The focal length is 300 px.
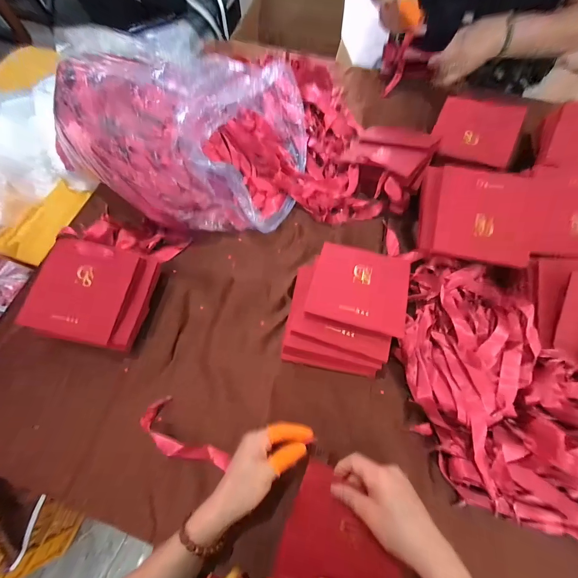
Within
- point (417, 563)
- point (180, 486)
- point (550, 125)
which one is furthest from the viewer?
point (550, 125)

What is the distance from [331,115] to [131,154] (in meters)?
0.388

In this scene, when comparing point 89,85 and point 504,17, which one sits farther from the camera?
point 504,17

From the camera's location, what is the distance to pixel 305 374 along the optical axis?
43.4 centimetres

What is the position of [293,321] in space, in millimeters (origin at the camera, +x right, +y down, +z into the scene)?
(7, 47, 434)

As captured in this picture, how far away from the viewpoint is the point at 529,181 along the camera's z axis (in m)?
0.461

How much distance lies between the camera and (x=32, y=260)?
1.996 feet

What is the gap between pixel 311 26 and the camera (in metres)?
1.178

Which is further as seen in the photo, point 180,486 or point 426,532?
point 180,486

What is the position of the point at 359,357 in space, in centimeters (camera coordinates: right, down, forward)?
(9.8, 9.6, 41.4)

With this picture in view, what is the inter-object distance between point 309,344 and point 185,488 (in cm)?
24.7

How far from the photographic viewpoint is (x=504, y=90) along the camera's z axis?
2.428ft

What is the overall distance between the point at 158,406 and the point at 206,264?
0.229 m

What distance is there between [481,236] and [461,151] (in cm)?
20.9

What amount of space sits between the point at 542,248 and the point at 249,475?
506 mm

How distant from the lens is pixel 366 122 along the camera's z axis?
654 millimetres

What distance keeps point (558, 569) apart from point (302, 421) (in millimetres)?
345

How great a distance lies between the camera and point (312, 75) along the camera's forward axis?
63.0cm

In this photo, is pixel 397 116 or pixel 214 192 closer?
pixel 214 192

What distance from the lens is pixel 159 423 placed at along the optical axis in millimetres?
409

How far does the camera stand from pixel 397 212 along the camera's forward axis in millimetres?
527

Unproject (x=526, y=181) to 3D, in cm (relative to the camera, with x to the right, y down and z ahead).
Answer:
(37.2, -16.7, 46.2)

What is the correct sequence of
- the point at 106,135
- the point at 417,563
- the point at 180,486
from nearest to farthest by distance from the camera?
the point at 417,563
the point at 180,486
the point at 106,135
